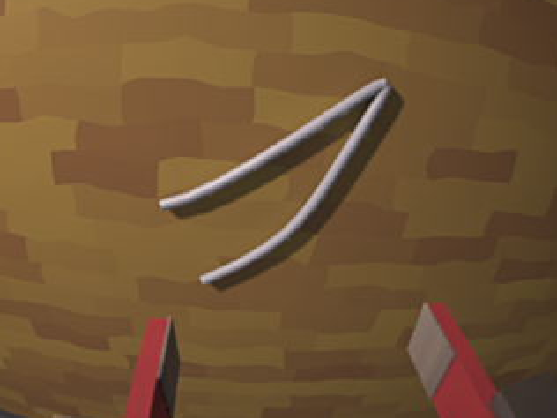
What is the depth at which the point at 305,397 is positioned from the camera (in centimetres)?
27.4

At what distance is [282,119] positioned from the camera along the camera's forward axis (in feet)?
0.58

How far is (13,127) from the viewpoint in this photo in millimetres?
163

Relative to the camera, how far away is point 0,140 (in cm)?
16.5

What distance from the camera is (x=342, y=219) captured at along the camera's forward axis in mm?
203

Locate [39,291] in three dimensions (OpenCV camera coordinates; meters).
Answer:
(-0.161, 0.059, 0.213)

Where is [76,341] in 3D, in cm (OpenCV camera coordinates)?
(-14.6, 10.0, 23.4)

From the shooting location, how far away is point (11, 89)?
6.05 inches

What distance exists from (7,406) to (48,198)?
285 mm

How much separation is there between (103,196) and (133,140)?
0.04 metres

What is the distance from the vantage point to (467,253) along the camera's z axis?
222 millimetres

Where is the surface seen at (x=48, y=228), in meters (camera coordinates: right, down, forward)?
(-0.136, 0.013, 0.192)

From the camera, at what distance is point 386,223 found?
0.21 m

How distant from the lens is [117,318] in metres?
0.23
